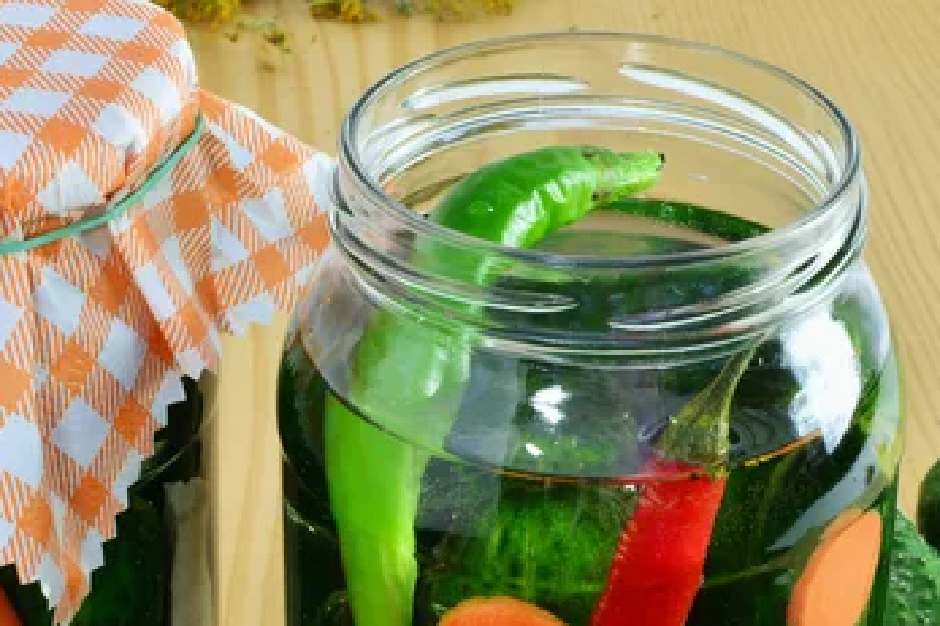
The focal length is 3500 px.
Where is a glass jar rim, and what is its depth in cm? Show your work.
Pixel: (610, 107)
Edge pixels: (334, 188), (865, 199)
Apparent span = sqrt((865 - 334)^2 + (199 - 188)^2) = 531 px
Real span: about 8.6 cm
Distance from the camera = focal length * real span / apparent span = 3500 * 8.6 / 531 = 56.7 cm
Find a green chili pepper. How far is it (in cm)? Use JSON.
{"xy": [437, 386], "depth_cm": 54.0}
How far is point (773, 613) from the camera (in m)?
0.554
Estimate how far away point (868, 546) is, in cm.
56.4
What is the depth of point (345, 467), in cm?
54.8
